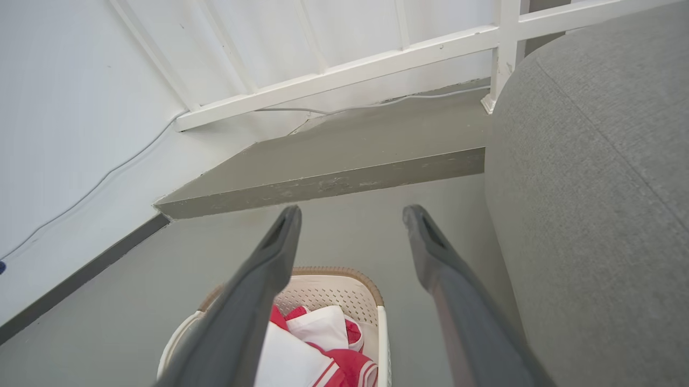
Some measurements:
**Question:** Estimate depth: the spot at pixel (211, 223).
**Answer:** ~756mm.

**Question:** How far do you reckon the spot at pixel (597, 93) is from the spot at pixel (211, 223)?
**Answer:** ~825mm.

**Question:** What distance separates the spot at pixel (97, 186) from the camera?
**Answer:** ~686mm.

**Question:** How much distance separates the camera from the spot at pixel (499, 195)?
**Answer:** ~314mm.

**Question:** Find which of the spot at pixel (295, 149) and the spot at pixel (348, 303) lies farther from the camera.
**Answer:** The spot at pixel (295, 149).

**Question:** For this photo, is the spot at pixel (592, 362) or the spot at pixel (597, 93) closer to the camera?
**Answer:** The spot at pixel (592, 362).

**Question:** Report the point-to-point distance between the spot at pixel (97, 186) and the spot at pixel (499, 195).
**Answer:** ~935mm.

